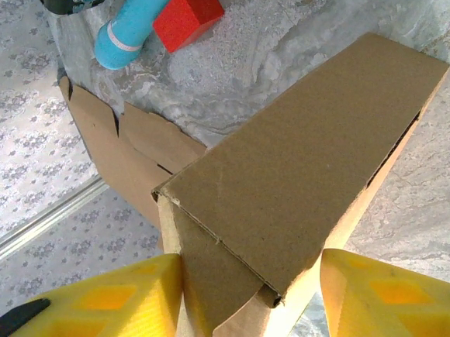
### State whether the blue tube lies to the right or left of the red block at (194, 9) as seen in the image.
left

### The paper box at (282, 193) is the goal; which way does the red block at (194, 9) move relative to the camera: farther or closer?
closer

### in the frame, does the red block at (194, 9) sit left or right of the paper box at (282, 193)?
left

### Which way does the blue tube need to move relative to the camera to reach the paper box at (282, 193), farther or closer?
closer

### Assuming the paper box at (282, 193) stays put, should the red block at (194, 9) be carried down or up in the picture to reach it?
down

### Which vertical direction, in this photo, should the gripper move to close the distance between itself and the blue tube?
up

